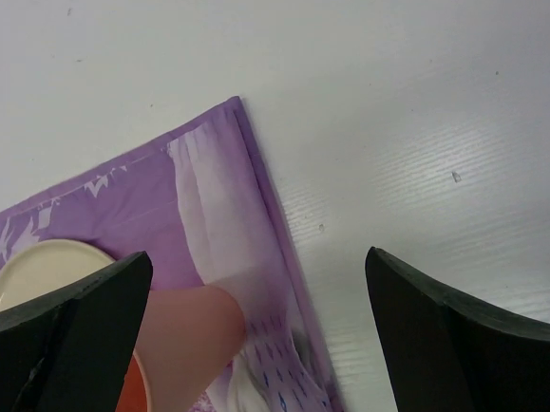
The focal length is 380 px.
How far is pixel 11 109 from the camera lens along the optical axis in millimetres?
366

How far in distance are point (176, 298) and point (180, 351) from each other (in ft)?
0.14

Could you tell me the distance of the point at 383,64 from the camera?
0.25 m

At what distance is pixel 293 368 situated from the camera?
0.821ft

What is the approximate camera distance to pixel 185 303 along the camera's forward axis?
21.3 cm

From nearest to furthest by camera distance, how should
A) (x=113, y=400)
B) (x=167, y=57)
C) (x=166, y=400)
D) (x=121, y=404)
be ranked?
(x=113, y=400) → (x=166, y=400) → (x=121, y=404) → (x=167, y=57)

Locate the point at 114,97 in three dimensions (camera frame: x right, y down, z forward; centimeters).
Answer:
(-14.0, -9.5, 32.5)

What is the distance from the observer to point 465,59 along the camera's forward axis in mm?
237

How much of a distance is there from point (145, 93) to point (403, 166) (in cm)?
21.6

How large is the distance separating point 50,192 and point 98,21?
0.16m

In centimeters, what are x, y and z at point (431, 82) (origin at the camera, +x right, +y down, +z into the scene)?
(10.1, -8.0, 24.3)

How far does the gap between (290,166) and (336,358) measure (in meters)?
0.14

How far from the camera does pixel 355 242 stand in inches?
9.95

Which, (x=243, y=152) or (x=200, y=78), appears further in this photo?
(x=200, y=78)

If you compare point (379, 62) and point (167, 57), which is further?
point (167, 57)

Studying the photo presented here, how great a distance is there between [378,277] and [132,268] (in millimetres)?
86

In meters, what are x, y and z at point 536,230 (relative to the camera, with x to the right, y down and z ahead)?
(0.153, 0.014, 0.220)

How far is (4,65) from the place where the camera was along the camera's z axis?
373mm

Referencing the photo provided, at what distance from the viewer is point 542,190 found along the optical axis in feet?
0.72

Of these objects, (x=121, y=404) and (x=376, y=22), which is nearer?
(x=121, y=404)

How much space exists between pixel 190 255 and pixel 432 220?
174 millimetres

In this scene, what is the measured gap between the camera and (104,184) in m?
0.32

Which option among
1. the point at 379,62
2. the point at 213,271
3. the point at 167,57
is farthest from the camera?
the point at 167,57
